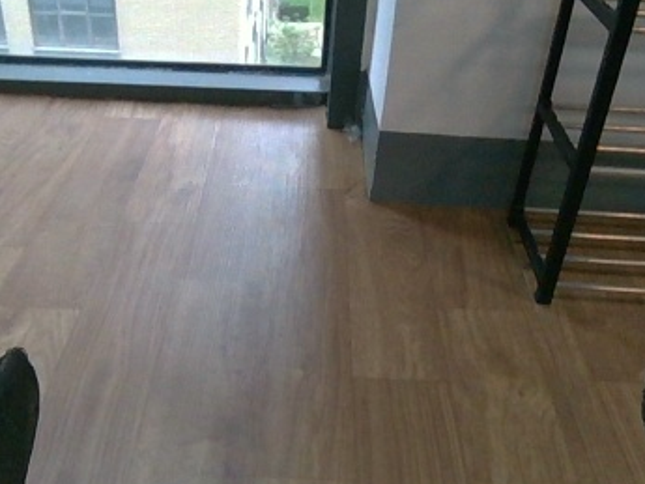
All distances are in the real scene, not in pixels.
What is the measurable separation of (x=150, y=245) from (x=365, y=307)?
30.1 centimetres

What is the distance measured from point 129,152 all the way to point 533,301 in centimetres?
66.9

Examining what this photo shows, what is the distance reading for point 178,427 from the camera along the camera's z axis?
0.74 metres

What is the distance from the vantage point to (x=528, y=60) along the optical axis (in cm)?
104.8

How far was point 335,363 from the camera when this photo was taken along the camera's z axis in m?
0.83

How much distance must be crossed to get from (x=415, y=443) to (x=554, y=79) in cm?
55.1

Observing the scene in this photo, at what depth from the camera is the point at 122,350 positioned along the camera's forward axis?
82.3 cm

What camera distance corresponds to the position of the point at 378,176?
1.13 m

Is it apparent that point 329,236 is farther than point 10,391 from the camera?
Yes

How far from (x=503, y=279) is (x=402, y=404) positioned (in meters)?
0.27

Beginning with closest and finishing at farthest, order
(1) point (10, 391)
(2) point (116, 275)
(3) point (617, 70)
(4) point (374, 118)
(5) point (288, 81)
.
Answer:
(1) point (10, 391)
(3) point (617, 70)
(2) point (116, 275)
(4) point (374, 118)
(5) point (288, 81)

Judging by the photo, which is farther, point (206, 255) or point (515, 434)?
point (206, 255)

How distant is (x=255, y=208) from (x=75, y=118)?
1.451 ft

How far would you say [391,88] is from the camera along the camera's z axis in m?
1.08

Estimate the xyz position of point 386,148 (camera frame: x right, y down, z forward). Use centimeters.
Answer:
(9.3, -13.9, 111.1)

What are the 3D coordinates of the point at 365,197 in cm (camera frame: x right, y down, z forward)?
(6.3, -6.8, 112.7)

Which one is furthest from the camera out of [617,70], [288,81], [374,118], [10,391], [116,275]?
[288,81]

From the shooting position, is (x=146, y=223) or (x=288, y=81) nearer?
(x=146, y=223)

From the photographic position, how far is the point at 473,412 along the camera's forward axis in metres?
0.78

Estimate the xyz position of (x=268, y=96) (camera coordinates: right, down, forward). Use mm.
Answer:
(-105, -281, 1430)

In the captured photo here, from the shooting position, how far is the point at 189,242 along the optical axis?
100.2 cm

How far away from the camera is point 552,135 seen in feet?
3.47

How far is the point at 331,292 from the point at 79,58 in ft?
2.97
